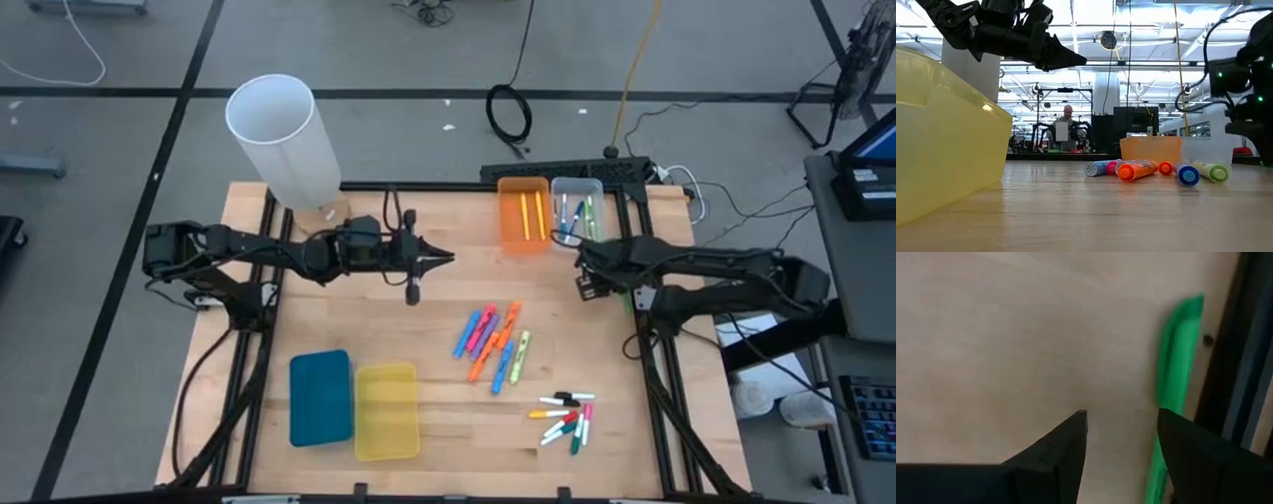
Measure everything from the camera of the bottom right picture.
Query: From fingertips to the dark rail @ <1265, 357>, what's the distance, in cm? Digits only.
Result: 7
